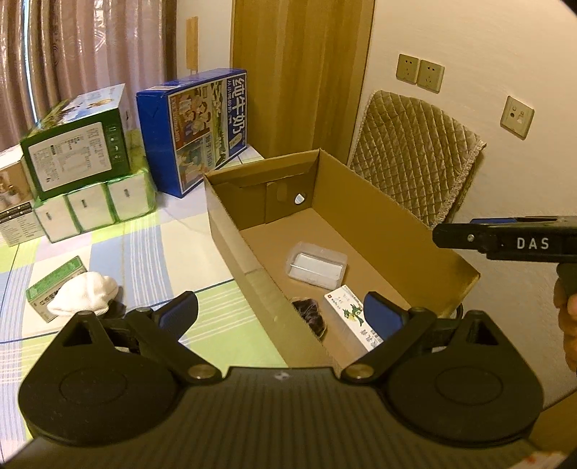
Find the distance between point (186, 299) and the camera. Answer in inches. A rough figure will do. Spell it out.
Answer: Five inches.
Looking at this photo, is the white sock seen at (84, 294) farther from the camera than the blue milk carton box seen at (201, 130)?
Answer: No.
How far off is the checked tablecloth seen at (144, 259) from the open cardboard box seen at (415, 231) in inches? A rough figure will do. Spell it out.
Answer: Sixteen inches.
